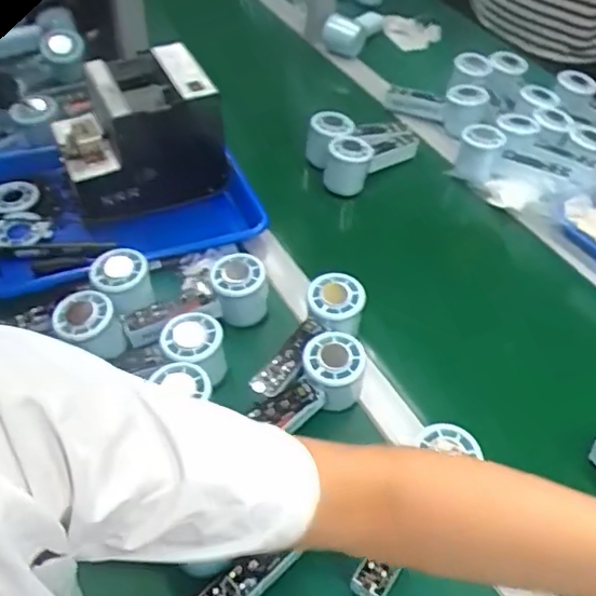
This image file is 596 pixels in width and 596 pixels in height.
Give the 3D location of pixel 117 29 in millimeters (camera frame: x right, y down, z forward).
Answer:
(-288, -427, 1007)

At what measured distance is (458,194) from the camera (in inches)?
35.61

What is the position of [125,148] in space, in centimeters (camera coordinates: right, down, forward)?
(-20.1, -17.5, 73.8)

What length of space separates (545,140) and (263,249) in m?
0.443

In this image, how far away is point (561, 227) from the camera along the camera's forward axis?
2.561ft

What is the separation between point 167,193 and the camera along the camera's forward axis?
0.768 meters

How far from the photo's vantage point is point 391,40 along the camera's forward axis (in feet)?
3.976

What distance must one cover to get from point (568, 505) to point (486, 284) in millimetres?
640

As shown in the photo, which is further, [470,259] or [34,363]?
[470,259]

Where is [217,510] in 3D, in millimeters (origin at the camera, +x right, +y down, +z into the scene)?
(-38, 100, 295)

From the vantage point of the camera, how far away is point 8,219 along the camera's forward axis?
2.474ft

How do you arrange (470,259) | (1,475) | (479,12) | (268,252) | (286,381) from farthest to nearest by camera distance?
(479,12)
(470,259)
(268,252)
(286,381)
(1,475)

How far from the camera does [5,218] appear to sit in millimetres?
758

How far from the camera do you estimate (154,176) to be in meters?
0.763

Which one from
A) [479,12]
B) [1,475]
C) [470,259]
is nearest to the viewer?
[1,475]

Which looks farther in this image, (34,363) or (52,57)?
(52,57)

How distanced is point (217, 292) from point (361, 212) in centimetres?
36.3

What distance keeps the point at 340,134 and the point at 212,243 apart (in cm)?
25.6

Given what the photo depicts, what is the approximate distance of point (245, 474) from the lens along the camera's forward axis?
0.313 metres

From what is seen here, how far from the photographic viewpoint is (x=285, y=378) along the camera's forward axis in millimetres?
592

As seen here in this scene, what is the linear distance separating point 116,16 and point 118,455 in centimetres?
88.4

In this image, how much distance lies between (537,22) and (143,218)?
0.884 meters
